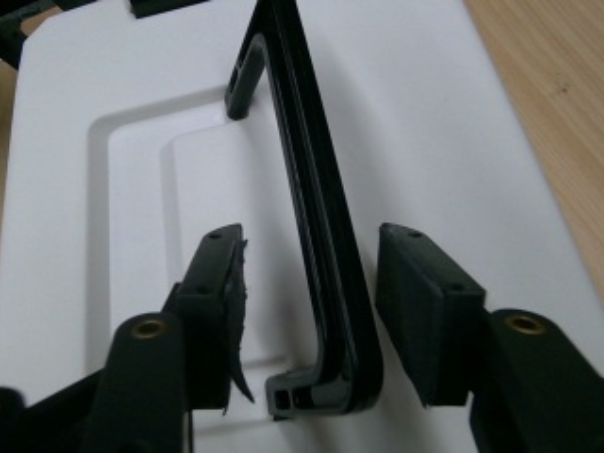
**Determine the additional camera distance of point x=472, y=44 over the handle at x=306, y=170. Measure in cm. Just the number.**
4.9

**Farther one, point x=546, y=291 or point x=336, y=274?**
point x=546, y=291

**How far does the camera sit from point x=472, y=195, in cm? Just the number.**
12.5

**Need depth of point x=167, y=234 from the camera. Measure in cm. Just the number.**
13.5

**depth of point x=246, y=59
Measure in cm. Just the number.**
12.4

**distance from point x=167, y=234 to the handle at x=306, y=170, in cm? Just the number.**
6.5

